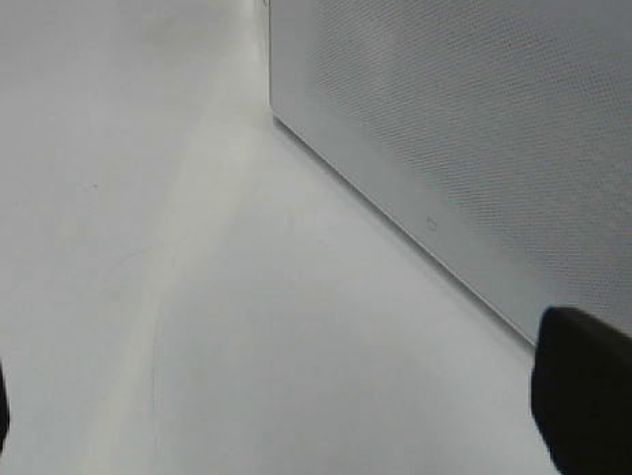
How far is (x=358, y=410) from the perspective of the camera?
0.388 metres

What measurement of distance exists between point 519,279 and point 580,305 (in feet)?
0.132

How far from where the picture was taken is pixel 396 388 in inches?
15.65

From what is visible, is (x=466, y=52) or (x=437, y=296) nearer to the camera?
(x=466, y=52)

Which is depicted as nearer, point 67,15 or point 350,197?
point 350,197

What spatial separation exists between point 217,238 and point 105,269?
3.10 inches

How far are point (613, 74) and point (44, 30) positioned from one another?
0.528m

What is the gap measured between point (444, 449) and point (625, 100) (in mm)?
201

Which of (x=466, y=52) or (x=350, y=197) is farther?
(x=350, y=197)

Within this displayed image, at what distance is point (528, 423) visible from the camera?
38.7cm

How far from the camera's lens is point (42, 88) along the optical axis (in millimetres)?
571

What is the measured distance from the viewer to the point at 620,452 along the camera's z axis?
3.99 inches

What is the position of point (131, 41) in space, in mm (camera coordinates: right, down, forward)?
(-172, -183, 619)

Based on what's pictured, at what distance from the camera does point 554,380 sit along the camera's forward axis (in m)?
0.119

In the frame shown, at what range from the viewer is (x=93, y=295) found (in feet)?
1.419

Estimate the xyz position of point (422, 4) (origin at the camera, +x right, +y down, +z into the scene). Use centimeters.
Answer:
(5.5, -12.1, 35.5)

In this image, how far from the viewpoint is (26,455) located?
1.191 ft

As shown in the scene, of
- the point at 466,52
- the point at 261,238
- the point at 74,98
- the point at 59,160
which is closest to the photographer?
the point at 466,52

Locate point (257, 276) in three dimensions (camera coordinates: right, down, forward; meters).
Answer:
(-0.039, 0.026, 0.447)

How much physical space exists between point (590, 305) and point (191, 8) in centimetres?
47.4

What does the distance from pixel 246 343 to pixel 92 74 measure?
313 millimetres

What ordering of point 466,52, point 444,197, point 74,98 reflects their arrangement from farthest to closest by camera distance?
point 74,98 → point 444,197 → point 466,52

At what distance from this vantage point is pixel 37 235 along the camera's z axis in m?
0.465
